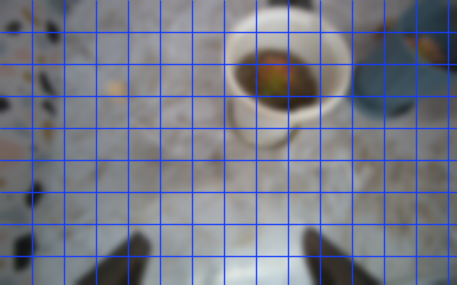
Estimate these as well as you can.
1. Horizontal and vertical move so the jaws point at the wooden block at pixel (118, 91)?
219 mm left, then 38 mm up
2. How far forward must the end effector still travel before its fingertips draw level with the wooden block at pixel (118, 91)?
279 mm
